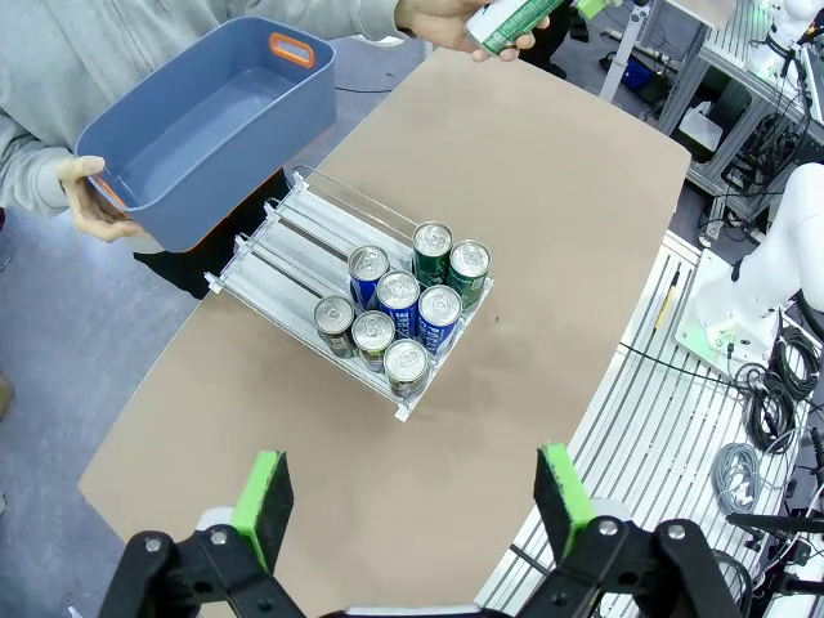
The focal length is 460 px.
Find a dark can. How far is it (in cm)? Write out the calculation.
Pixel: (399, 290)
Edge pixels: (380, 304), (416, 304)
Size in pixels = 416 - 380 = 36 px
True size: about 4.3 cm
Depth = focal length * true size / size in pixels = 460 * 4.3 / 36 = 54.9 cm
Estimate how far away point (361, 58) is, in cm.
215.8
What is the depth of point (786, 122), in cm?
146.3
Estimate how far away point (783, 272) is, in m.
0.57
